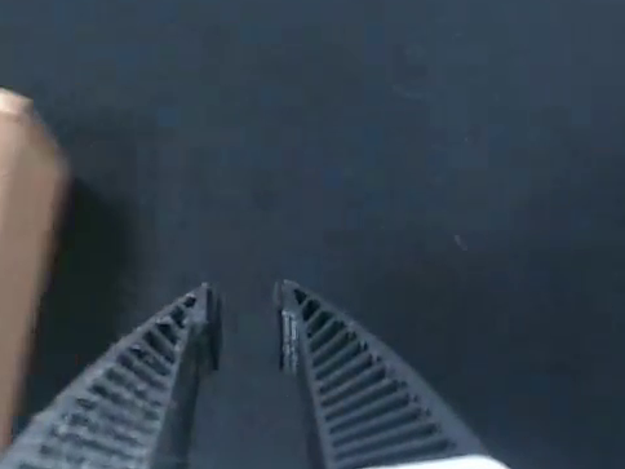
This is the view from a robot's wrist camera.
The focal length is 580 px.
> How far away from the viewer does the spot at (327,367) sit? Give it in cm. Answer in a sentence.
By my estimate, the spot at (327,367) is 10.5 centimetres from the camera.
> The spot at (255,297) — depth? Give it in cm. Answer in a sentence.
The distance between the lens and the spot at (255,297) is 19.7 centimetres.
> Work out how far the spot at (327,252) is from the camera's viewpoint. Give it in cm. Answer in a sentence.
The camera's distance to the spot at (327,252) comes out to 20.4 centimetres.
> how far behind the spot at (16,250), depth-wise, is the spot at (465,230)? Give it in cm. Answer in a sentence.
Depth-wise, the spot at (465,230) exceeds the spot at (16,250) by 3.9 centimetres.
